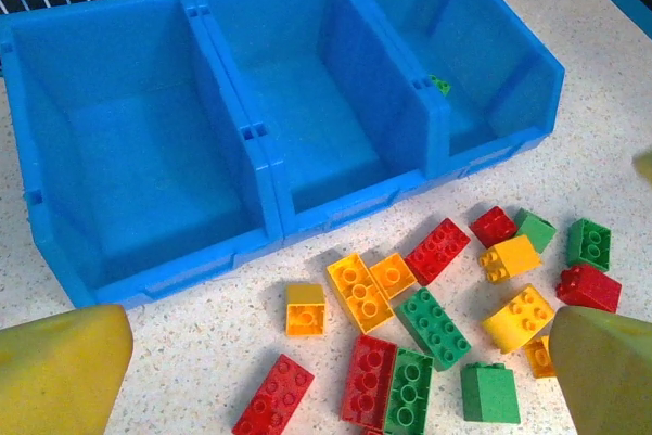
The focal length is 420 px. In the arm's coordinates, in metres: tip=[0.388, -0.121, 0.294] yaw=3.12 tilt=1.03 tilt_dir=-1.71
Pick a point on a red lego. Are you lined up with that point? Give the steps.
Red lego: pixel (268, 413)
Where the gripper would land if lowered straight down: (274, 400)
Gap right in the image ≈ -0.004 m
Gap up in the image ≈ -0.009 m
Image right, in the arm's axes = (cos(yaw), sin(yaw)) = (cos(3.12), sin(3.12)) = (-1.000, 0.022)
Image up, in the arm's axes = (-sin(yaw), cos(yaw)) = (-0.022, -1.000)
Move = gap right * image right + gap up * image up = -0.004 * (-1.000, 0.022) + (-0.009) * (-0.022, -1.000) = (0.004, 0.009) m
Goal = tip + move = (0.388, -0.121) + (0.004, 0.009) = (0.392, -0.112) m
Distance to move = sqrt(0.004^2 + 0.009^2) = 0.010 m
Lined up (within 0.02 m)? 0.010 < 0.02, so yes
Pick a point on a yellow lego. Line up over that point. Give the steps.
Yellow lego: pixel (365, 302)
Where the gripper would land if lowered straight down: (274, 400)
Gap right in the image ≈ 0.069 m
Gap up in the image ≈ 0.076 m
Image right, in the arm's axes = (cos(yaw), sin(yaw)) = (cos(3.12), sin(3.12)) = (-1.000, 0.022)
Image up, in the arm's axes = (-sin(yaw), cos(yaw)) = (-0.022, -1.000)
Move = gap right * image right + gap up * image up = 0.069 * (-1.000, 0.022) + 0.076 * (-0.022, -1.000) = (-0.071, -0.074) m
Goal = tip + move = (0.388, -0.121) + (-0.071, -0.074) = (0.317, -0.195) m
Distance to move = sqrt((-0.071)^2 + (-0.074)^2) = 0.103 m
Lined up before the move (within 0.02 m)? 0.103 >= 0.02, so no
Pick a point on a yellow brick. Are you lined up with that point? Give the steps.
Yellow brick: pixel (393, 277)
Where the gripper would land if lowered straight down: (274, 400)
Gap right in the image ≈ 0.098 m
Gap up in the image ≈ 0.100 m
Image right, in the arm's axes = (cos(yaw), sin(yaw)) = (cos(3.12), sin(3.12)) = (-1.000, 0.022)
Image up, in the arm's axes = (-sin(yaw), cos(yaw)) = (-0.022, -1.000)
Move = gap right * image right + gap up * image up = 0.098 * (-1.000, 0.022) + 0.100 * (-0.022, -1.000) = (-0.100, -0.098) m
Goal = tip + move = (0.388, -0.121) + (-0.100, -0.098) = (0.288, -0.219) m
Distance to move = sqrt((-0.100)^2 + (-0.098)^2) = 0.140 m
Lined up (within 0.02 m)? 0.140 >= 0.02, so no
